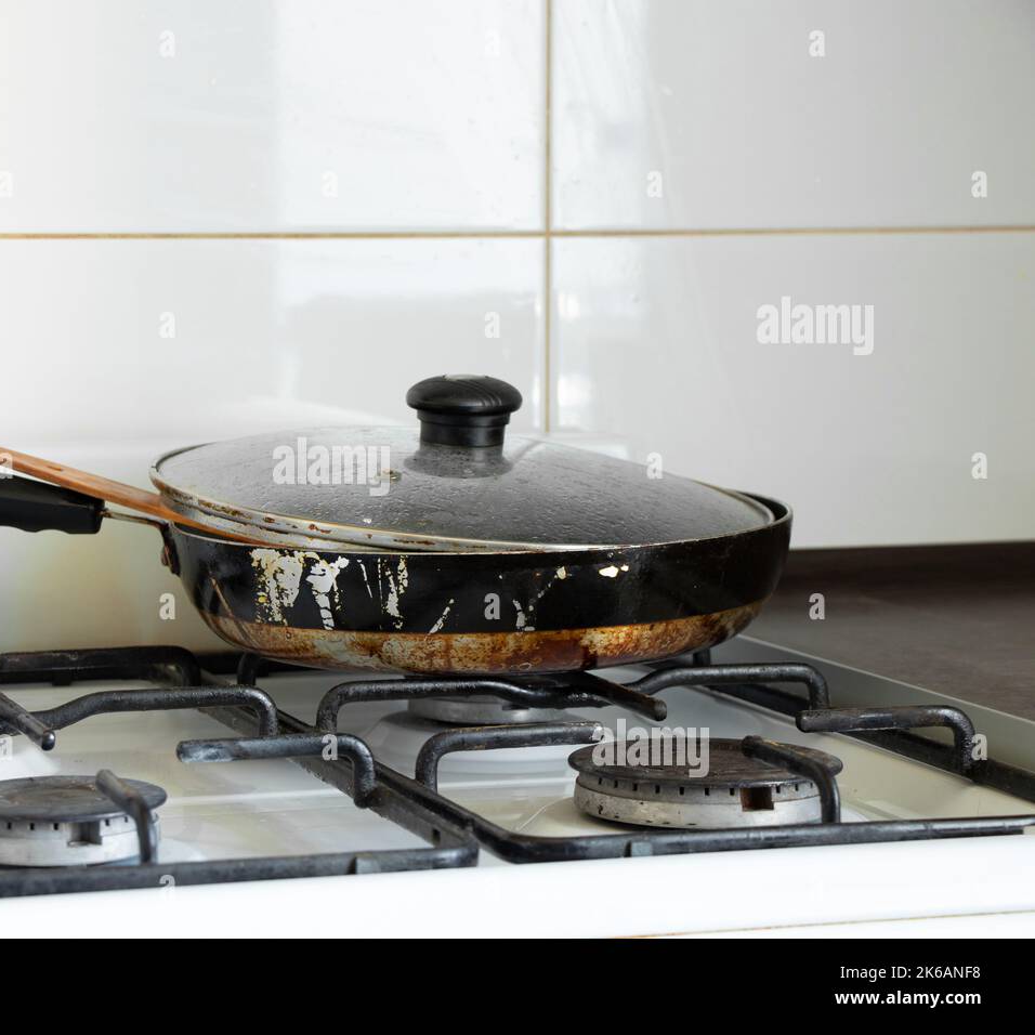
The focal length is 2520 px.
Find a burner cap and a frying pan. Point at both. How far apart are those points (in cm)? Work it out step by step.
Burner cap: at (698, 795), depth ≈ 92.4 cm
Frying pan: at (365, 585), depth ≈ 99.2 cm
Gap in the image plane ≈ 14.3 cm
Depth gap = 99.2 - 92.4 = 6.8 cm
Total distance = √(gap in the image plane² + depth gap²) = √(14.3² + 6.8²) = 15.8 cm
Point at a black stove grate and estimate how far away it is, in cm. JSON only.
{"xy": [30, 724], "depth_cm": 94.2}
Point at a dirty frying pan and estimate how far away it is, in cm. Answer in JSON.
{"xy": [383, 537], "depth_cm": 99.2}
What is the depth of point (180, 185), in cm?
125.2
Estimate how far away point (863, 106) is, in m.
1.352
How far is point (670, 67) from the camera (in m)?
1.319
